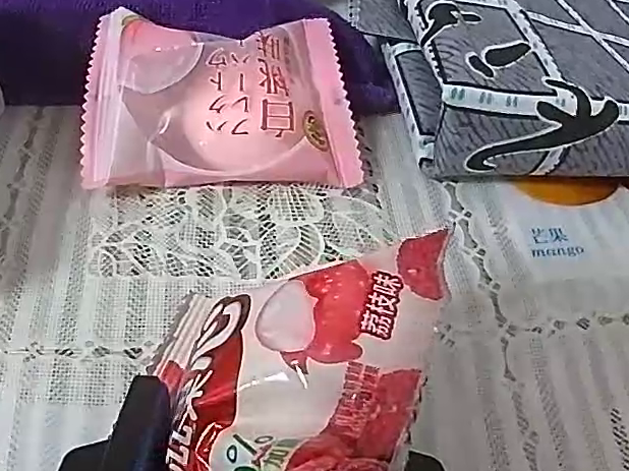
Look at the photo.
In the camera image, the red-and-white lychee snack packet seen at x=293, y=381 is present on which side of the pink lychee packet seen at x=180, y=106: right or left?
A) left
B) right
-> B
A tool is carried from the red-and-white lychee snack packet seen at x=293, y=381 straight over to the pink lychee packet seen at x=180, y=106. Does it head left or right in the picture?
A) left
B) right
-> A
